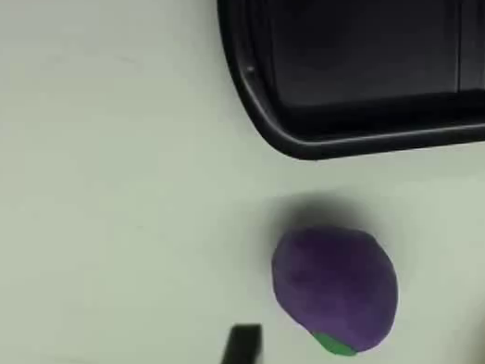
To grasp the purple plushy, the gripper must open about 7.1 centimetres.
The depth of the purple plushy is 37.0 centimetres.
